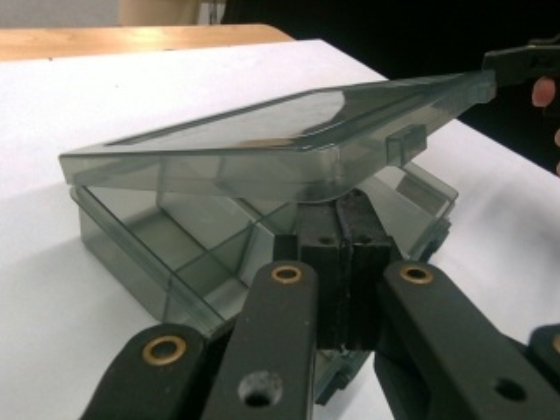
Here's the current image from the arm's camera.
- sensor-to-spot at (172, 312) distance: 6.0 in
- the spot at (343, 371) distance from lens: 5.7 in
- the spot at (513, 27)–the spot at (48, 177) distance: 37.9 in
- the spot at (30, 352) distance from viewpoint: 5.7 in
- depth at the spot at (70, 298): 6.5 in
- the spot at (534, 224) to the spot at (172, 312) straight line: 13.4 in
